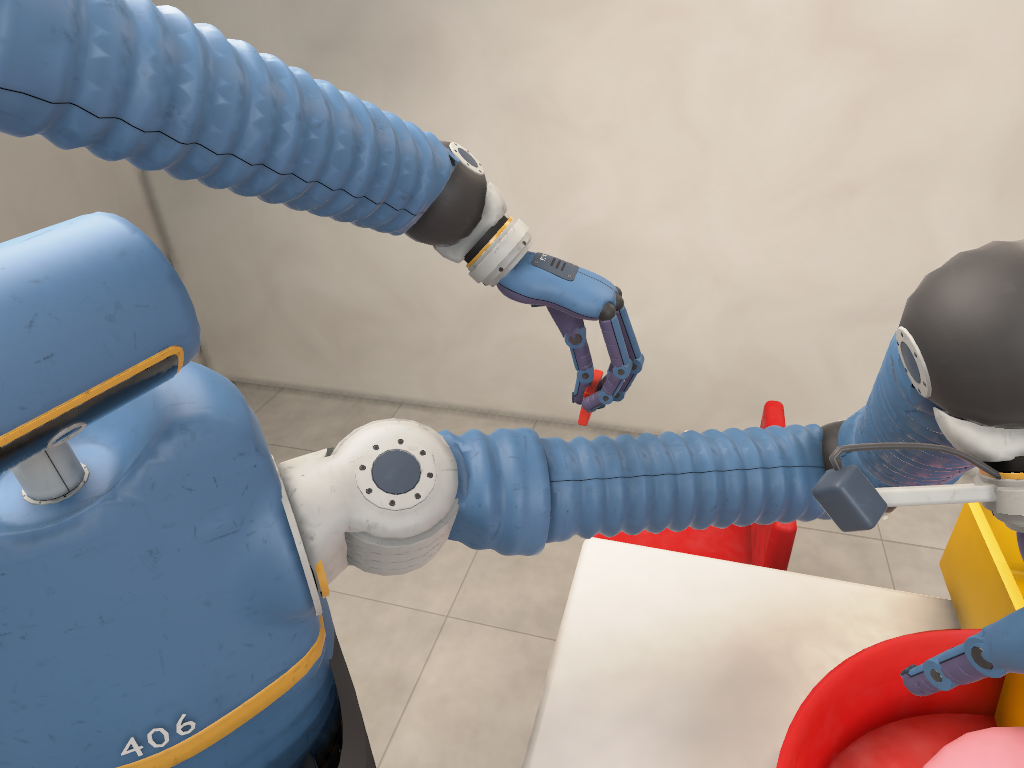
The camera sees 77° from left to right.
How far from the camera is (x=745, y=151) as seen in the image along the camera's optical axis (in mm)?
1892

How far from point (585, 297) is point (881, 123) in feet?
5.488

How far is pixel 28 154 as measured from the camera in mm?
2125

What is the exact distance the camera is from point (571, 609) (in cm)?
88.1

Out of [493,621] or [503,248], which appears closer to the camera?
[503,248]

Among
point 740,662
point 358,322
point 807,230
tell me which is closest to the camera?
point 740,662

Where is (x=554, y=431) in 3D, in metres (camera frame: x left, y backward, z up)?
(-0.169, -2.542, -0.188)

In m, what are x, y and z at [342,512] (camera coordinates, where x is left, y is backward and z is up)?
(0.148, -0.561, -0.112)

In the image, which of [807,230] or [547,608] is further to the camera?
[807,230]

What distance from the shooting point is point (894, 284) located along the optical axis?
1962 millimetres

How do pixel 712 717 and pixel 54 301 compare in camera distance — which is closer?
pixel 54 301

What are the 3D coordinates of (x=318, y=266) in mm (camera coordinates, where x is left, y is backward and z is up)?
(767, -2540, 465)

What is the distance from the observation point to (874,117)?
1.758 metres

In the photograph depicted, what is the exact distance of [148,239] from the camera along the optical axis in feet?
1.336

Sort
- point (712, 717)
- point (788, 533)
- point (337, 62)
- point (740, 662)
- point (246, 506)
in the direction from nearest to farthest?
point (246, 506), point (712, 717), point (740, 662), point (788, 533), point (337, 62)

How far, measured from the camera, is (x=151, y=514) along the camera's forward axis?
470 mm

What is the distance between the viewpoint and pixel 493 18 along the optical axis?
6.246 feet

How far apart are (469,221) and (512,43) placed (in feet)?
5.406

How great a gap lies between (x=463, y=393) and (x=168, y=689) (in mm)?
2140

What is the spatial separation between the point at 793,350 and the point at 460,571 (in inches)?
51.79

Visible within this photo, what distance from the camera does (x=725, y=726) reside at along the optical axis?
0.731m

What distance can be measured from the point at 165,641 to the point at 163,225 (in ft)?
8.500

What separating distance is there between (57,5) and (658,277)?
6.629 feet
